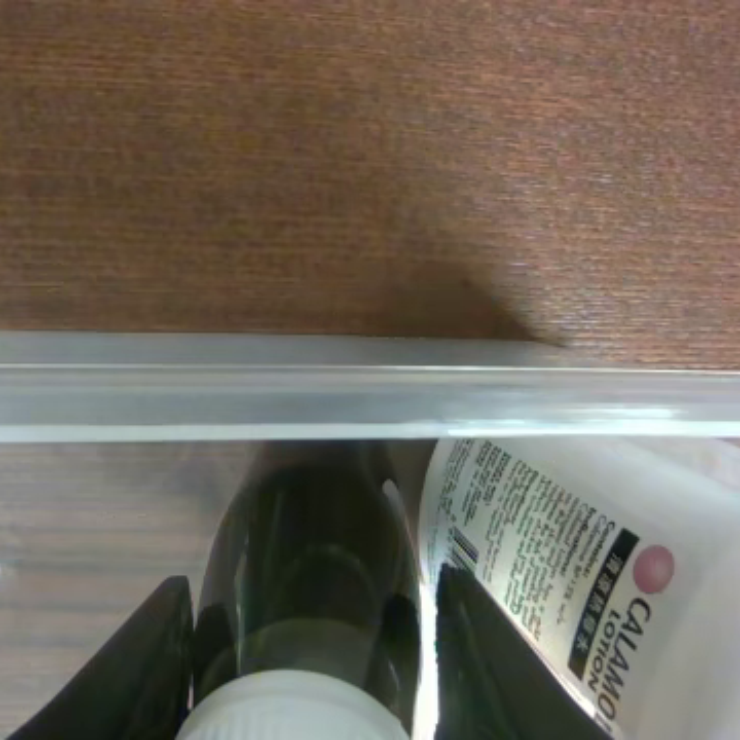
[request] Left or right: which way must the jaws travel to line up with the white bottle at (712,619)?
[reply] right
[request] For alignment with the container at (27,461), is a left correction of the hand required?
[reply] Yes.
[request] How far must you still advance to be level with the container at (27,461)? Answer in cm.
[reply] 6.6
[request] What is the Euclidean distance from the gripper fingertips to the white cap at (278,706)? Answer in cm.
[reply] 2.8
